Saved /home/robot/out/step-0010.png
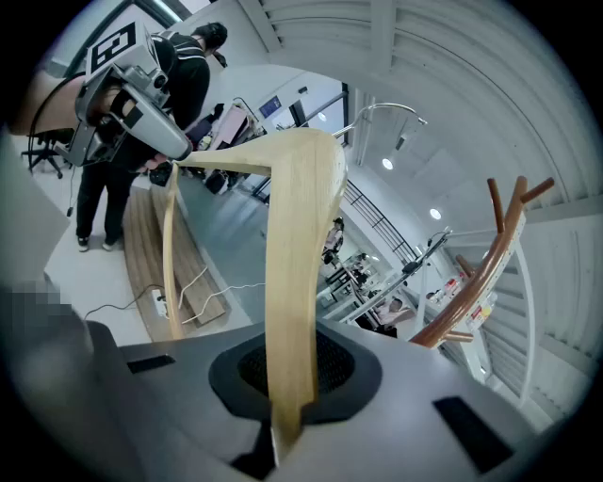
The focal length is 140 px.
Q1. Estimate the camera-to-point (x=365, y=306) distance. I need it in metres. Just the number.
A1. 0.96

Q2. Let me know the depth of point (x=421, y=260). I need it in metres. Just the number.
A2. 0.88

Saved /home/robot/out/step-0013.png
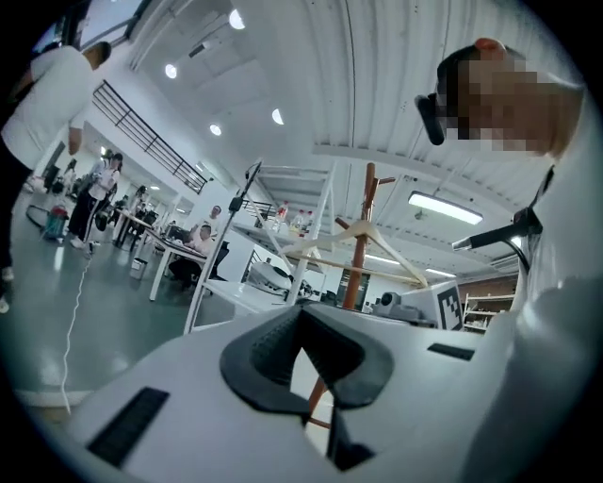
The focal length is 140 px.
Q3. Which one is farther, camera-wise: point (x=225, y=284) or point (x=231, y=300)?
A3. point (x=225, y=284)

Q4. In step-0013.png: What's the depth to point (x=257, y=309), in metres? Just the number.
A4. 0.71

